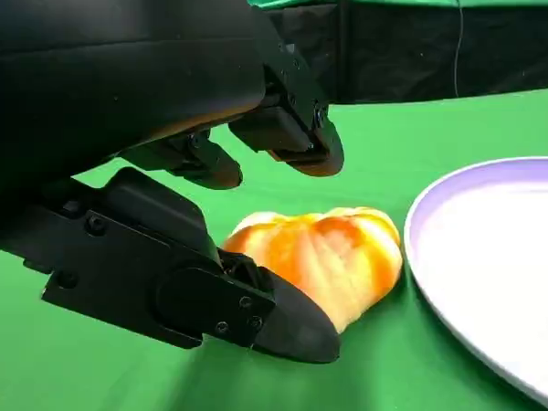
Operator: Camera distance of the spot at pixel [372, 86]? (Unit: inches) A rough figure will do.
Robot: That's 31 in.
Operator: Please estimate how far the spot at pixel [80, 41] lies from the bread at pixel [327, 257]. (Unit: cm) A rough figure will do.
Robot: That's roughly 13 cm.
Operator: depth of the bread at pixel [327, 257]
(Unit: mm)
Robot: The camera is 162 mm from the bread at pixel [327, 257].
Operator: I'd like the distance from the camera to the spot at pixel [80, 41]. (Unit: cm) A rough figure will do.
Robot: Roughly 6 cm.
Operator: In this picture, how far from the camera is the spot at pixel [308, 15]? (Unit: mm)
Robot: Around 742 mm.
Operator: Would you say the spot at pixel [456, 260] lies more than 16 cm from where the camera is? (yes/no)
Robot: Yes
